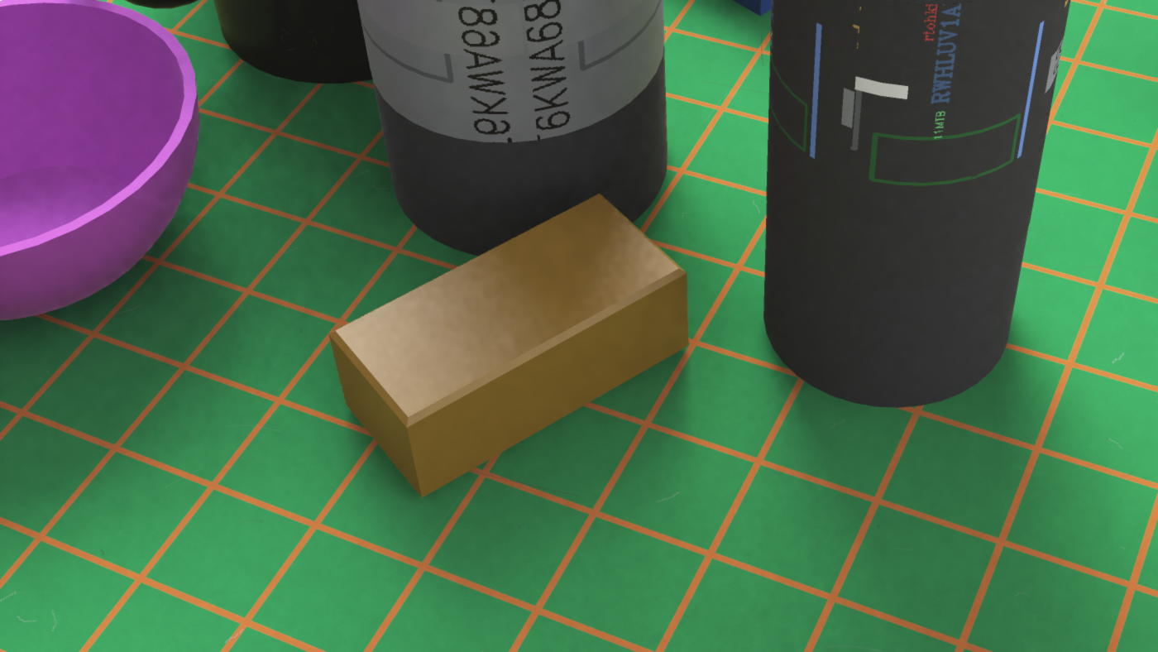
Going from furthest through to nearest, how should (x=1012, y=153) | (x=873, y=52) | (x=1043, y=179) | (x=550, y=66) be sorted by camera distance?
(x=1043, y=179) > (x=550, y=66) > (x=1012, y=153) > (x=873, y=52)

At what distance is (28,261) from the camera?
1.273ft

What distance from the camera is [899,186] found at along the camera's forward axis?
343mm

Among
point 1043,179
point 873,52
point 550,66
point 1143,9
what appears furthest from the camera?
point 1143,9

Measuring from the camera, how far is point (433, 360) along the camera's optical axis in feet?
1.231

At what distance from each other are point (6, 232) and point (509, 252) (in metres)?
0.147

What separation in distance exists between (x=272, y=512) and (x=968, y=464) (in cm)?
15.9

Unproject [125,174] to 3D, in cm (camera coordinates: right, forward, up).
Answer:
(-12.4, 45.9, 4.1)

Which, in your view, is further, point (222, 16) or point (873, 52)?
point (222, 16)

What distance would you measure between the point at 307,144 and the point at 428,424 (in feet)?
0.443

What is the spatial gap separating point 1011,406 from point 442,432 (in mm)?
133

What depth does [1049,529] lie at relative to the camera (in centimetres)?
36.7

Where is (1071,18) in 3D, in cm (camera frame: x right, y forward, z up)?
(14.4, 49.1, 9.0)

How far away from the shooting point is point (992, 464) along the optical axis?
1.248ft

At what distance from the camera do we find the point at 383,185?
0.459 meters

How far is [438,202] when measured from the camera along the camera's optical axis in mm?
430

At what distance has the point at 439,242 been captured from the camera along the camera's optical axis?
44.2cm

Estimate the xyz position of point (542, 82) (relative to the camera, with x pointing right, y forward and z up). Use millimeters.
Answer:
(-9, 394, 57)

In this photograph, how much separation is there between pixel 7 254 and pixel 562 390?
0.131m

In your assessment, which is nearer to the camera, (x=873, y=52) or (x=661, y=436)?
(x=873, y=52)

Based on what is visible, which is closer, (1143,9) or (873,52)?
(873,52)

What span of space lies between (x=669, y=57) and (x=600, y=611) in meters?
0.192

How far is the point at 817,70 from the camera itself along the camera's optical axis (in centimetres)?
33.4
